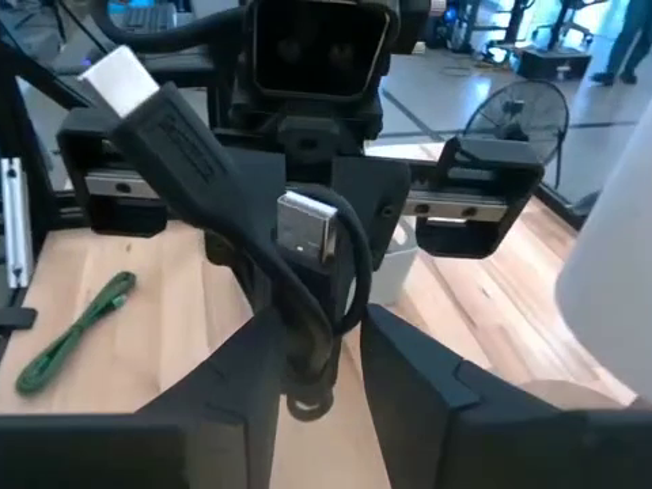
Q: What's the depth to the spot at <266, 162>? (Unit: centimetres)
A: about 15.1 centimetres
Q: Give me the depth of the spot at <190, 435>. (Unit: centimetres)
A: about 3.3 centimetres
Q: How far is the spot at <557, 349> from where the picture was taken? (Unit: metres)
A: about 0.475 metres
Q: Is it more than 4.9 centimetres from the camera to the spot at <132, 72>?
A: yes
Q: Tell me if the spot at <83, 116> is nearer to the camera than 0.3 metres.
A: yes
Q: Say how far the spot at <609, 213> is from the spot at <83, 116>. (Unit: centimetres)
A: about 25.0 centimetres
